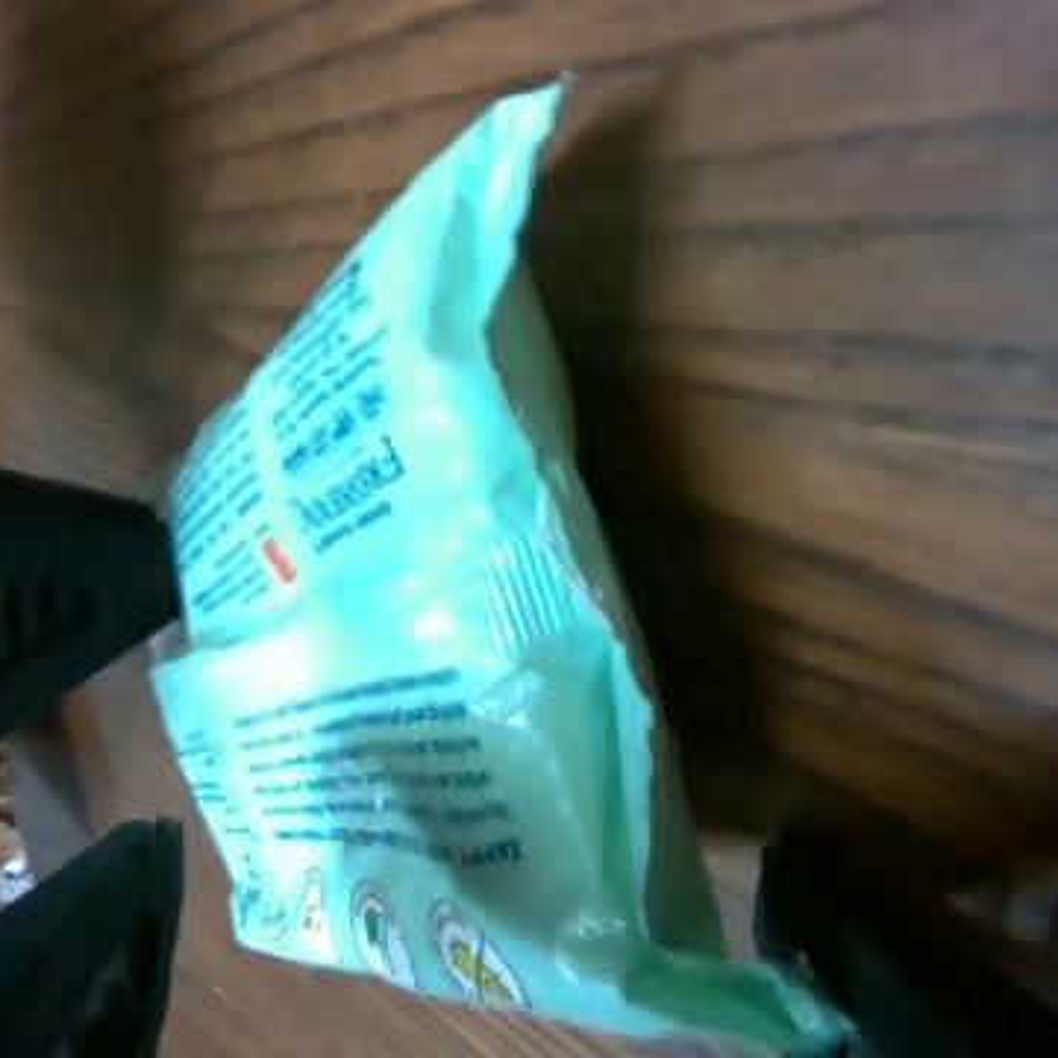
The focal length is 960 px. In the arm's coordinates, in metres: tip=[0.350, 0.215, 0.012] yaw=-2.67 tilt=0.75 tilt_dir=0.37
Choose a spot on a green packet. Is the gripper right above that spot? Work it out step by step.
Green packet: pixel (430, 759)
Spot straight below the gripper: (475, 875)
Error right in the image ≈ -0.007 m
Error up in the image ≈ 0.011 m
Image right, in the arm's axes = (cos(yaw), sin(yaw)) = (cos(-2.67), sin(-2.67)) = (-0.891, -0.454)
Image up, in the arm's axes = (-sin(yaw), cos(yaw)) = (0.454, -0.891)
Move = error right · image right + error up · image up = -0.007 · (-0.891, -0.454) + 0.011 · (0.454, -0.891) = (0.011, -0.007) m
New position = tip + move = (0.350, 0.215) + (0.011, -0.007) = (0.361, 0.208) m
Distance to move = √(0.011² + (-0.007)²) = 0.013 m
Lined up (within 0.02 m)? 0.013 < 0.02, so yes
